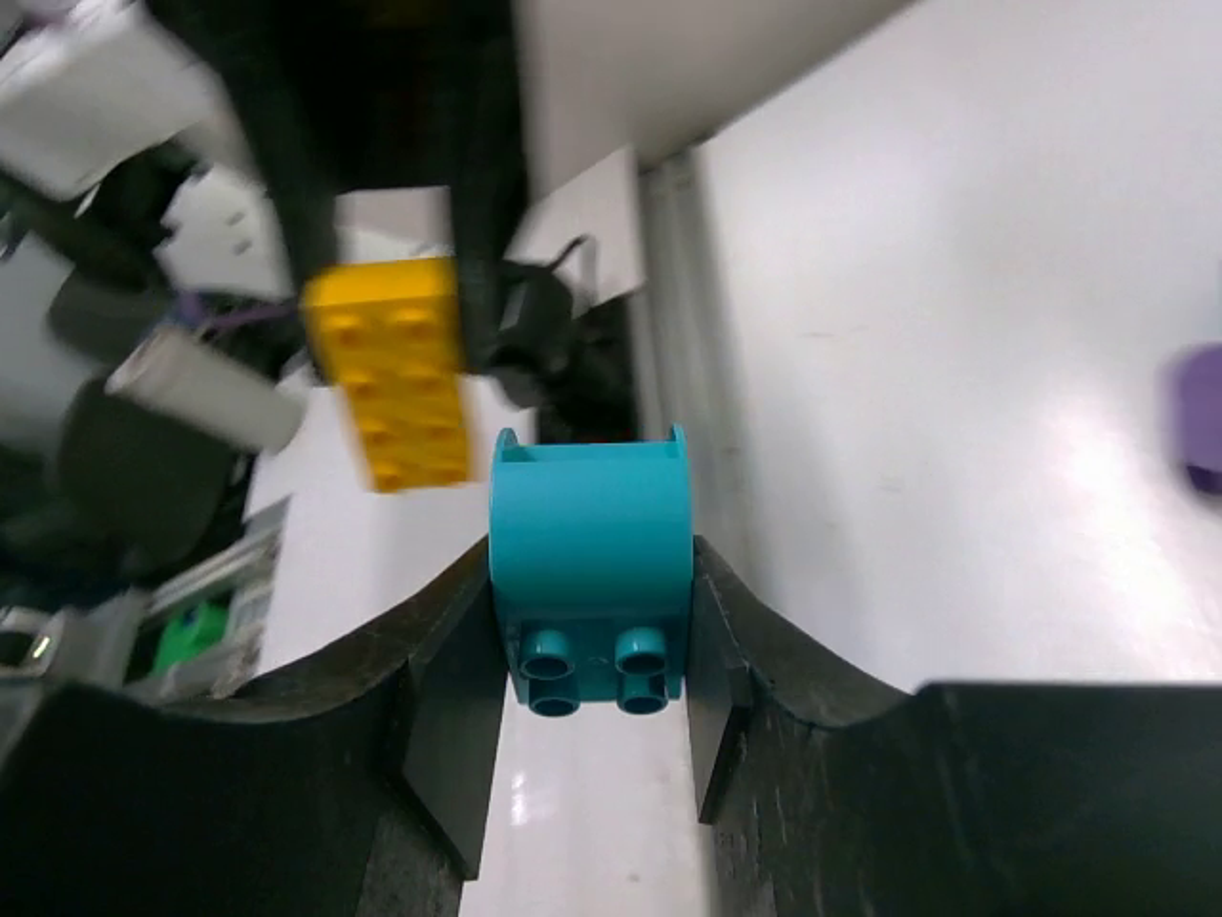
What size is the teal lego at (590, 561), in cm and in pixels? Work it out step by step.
Actual size ≈ 4.8 cm
Endpoints: (589, 445), (592, 703)
Size in pixels = √((592 − 589)² + (703 − 445)²) = 258 px
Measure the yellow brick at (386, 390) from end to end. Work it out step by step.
Actual size ≈ 6.2 cm
Endpoints: (376, 265), (395, 489)
Size in pixels = √((395 − 376)² + (489 − 265)²) = 225 px
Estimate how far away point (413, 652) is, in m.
0.09
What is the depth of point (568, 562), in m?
0.12
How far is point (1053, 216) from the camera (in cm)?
44.3
